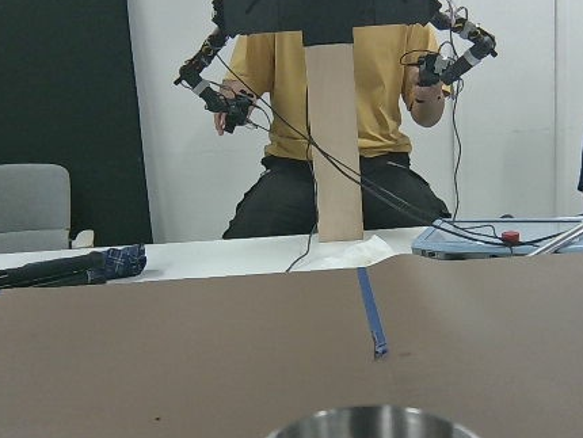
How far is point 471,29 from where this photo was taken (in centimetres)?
126.1

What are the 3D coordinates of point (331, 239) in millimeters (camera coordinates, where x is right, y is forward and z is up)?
(83, 1304, -42)

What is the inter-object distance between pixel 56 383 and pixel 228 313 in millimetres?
166

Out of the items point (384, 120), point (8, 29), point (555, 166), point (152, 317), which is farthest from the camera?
point (555, 166)

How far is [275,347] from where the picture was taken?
0.486 meters

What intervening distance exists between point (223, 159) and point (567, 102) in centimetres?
142.1

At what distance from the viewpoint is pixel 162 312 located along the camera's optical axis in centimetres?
59.9

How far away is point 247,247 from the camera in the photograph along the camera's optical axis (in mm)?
1317

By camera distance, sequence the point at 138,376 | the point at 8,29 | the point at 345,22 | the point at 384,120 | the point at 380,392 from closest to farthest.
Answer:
the point at 380,392
the point at 138,376
the point at 345,22
the point at 384,120
the point at 8,29

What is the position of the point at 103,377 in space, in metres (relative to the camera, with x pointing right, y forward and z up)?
(-0.134, 0.460, -0.114)

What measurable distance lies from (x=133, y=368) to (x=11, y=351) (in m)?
0.123

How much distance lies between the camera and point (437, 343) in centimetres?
46.6

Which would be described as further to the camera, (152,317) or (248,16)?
(248,16)

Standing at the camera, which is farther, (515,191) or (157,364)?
(515,191)

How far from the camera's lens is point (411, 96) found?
5.601 feet

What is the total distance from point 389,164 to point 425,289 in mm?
1088

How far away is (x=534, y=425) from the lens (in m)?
0.340

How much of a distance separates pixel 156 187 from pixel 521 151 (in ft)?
4.920

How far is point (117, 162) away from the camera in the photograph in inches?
95.49

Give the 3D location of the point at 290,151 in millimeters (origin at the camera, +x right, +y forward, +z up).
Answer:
(-1, 1730, 185)

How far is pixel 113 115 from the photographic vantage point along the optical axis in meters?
2.402

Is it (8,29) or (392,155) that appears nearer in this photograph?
(392,155)

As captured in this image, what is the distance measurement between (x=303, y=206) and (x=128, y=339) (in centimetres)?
106.5
